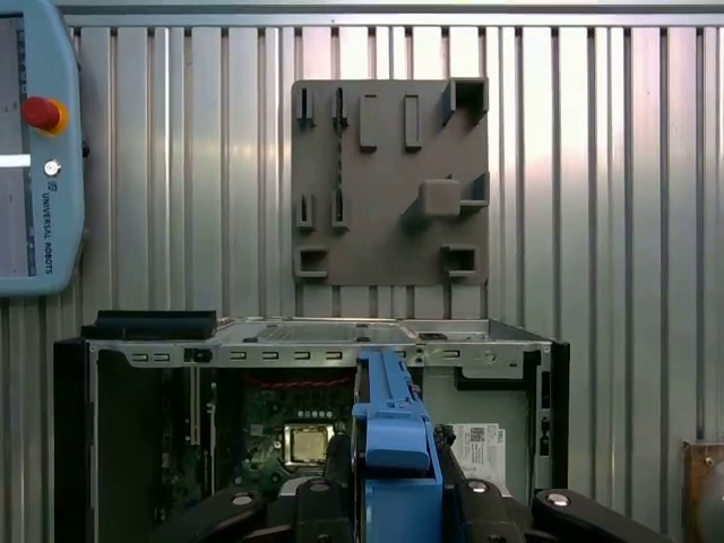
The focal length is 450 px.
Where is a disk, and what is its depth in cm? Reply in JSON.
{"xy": [390, 424], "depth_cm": 13.8}
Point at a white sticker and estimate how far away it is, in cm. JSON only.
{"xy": [481, 447], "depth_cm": 32.5}
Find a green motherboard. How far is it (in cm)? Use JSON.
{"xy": [296, 436], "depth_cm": 46.0}
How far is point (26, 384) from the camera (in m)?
0.477
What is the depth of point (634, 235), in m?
0.482
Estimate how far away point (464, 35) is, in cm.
48.0
